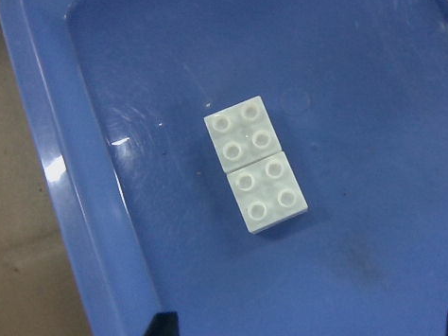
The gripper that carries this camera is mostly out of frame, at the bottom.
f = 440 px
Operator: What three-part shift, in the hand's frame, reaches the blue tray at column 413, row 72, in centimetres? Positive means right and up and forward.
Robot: 6.5, 9.8, 10.3
